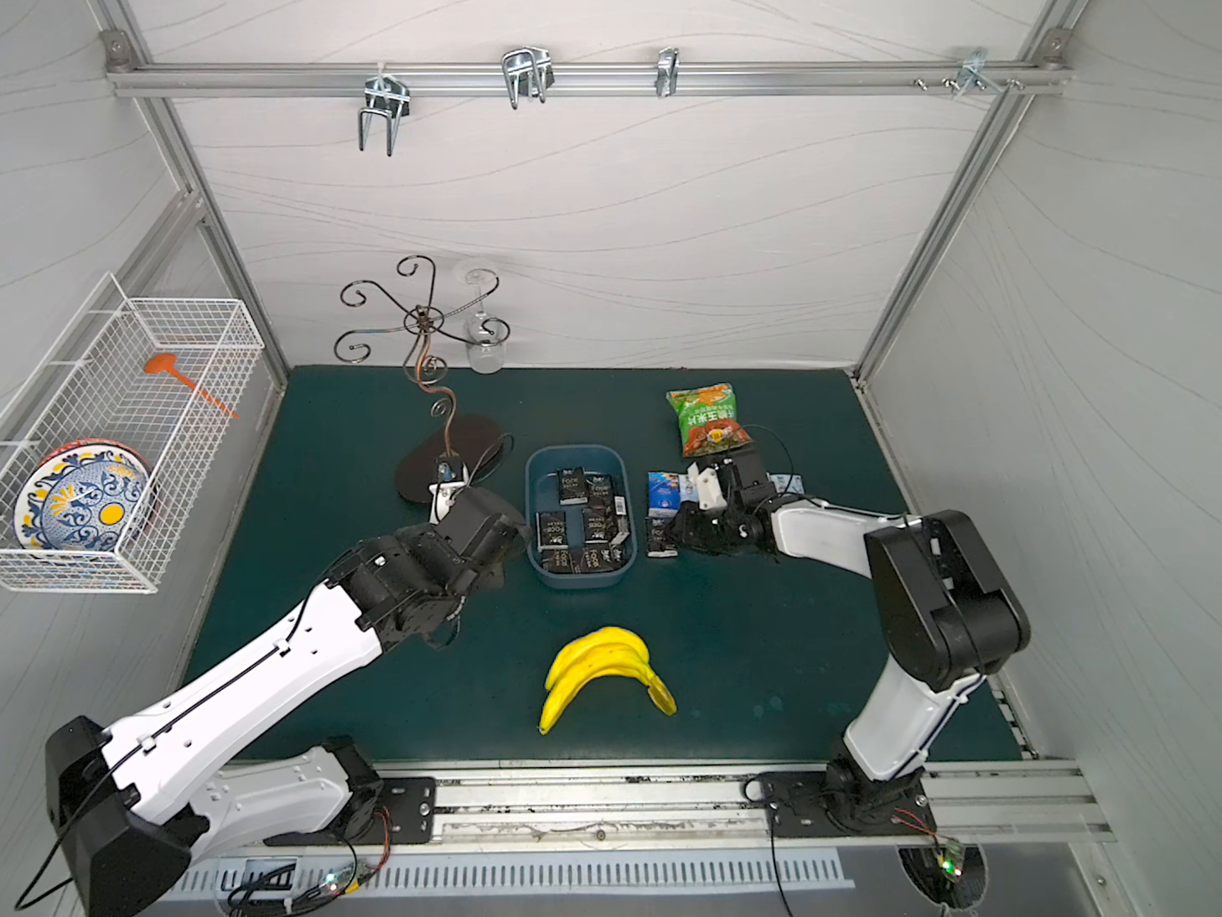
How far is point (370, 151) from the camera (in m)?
0.76
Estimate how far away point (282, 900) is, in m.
0.67
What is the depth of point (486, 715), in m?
0.83
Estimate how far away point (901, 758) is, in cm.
61.4
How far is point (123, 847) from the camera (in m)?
0.37
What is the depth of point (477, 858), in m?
0.72
